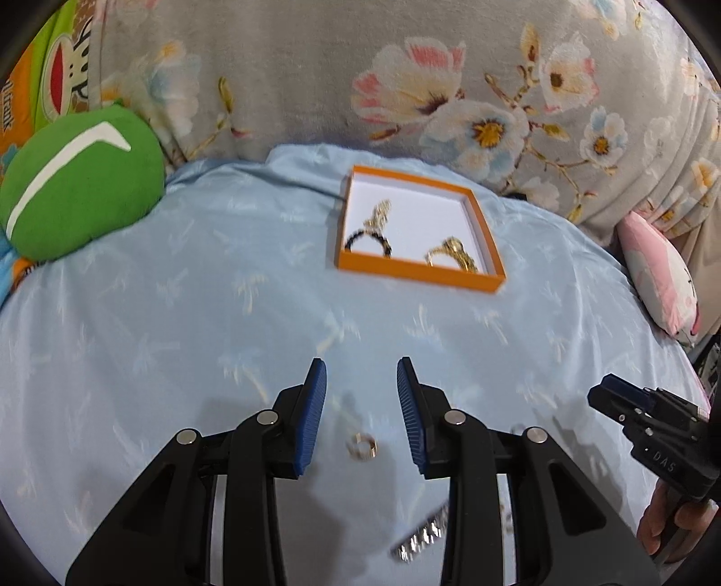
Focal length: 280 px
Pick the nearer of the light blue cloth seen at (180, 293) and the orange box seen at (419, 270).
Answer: The light blue cloth.
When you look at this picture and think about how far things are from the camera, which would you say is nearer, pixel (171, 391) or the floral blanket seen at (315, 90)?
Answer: Pixel (171, 391).
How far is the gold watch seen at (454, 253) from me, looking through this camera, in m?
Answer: 0.356 meters.
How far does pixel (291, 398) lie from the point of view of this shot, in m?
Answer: 0.090 meters.
